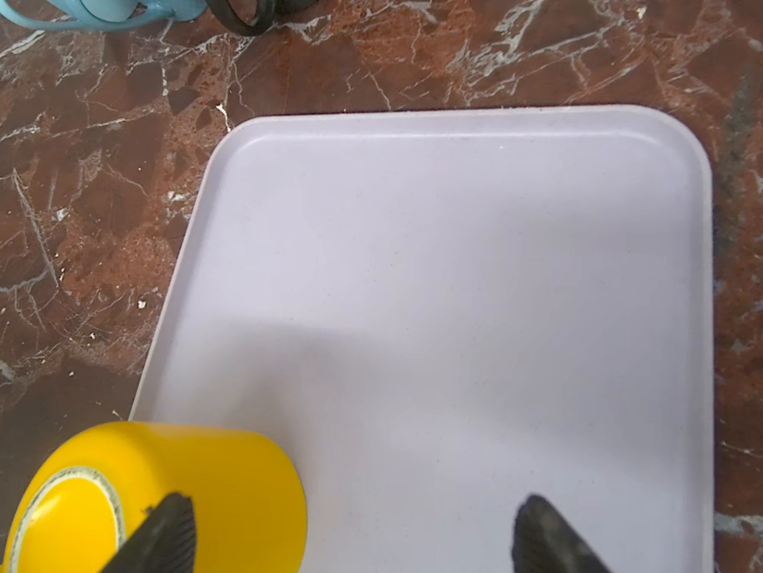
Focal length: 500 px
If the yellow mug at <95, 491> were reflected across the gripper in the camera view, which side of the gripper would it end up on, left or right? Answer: right
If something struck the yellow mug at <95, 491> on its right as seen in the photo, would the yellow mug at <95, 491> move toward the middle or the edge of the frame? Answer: the edge
